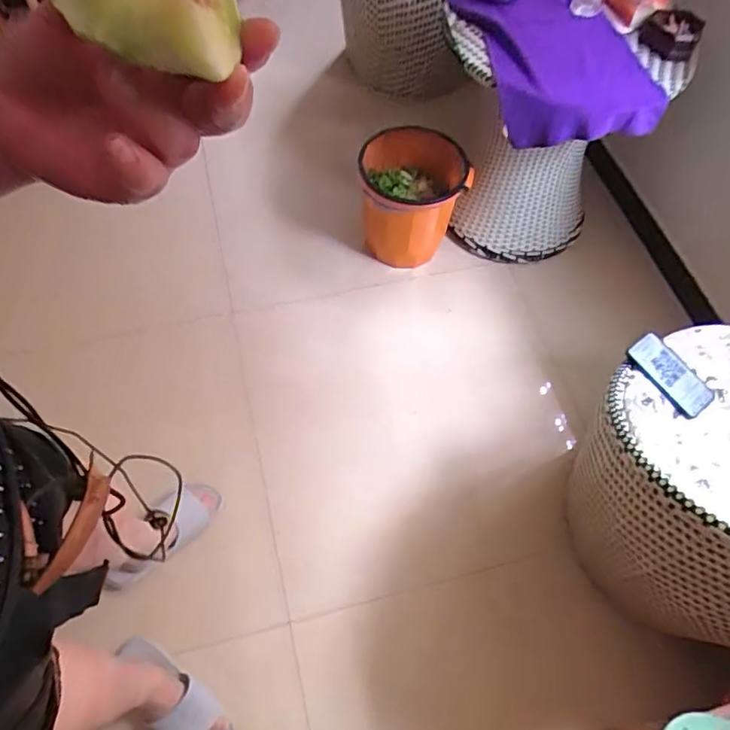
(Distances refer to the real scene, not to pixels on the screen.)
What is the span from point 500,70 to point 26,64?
1.010m

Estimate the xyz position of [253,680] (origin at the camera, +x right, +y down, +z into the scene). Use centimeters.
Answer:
(-23.3, 65.9, 119.8)

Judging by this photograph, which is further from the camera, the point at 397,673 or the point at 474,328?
the point at 474,328

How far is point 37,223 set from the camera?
1556mm

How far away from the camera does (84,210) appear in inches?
65.30

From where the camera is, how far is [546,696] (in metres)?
1.177

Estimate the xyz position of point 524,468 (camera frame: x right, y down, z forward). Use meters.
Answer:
(0.395, 0.256, 1.419)

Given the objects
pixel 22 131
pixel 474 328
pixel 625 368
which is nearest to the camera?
pixel 22 131

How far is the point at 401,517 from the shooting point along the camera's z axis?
1.419 m

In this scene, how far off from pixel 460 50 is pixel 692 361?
80.0 centimetres

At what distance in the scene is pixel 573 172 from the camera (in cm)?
147.2

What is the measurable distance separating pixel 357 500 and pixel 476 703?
0.514 metres

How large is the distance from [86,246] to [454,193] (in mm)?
1038

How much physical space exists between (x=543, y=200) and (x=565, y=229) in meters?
0.114

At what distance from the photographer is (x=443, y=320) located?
1.662 meters

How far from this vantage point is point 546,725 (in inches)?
45.22

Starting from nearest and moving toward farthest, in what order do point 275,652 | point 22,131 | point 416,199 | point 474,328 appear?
point 22,131
point 275,652
point 416,199
point 474,328

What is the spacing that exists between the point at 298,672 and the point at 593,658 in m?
0.608

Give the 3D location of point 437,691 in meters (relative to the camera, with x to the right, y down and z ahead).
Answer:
(0.153, 0.688, 1.209)

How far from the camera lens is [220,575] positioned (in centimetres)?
134.4

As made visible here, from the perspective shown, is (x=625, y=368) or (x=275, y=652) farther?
(x=275, y=652)

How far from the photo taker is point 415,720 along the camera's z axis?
117.9 centimetres

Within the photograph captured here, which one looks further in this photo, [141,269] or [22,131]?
[141,269]
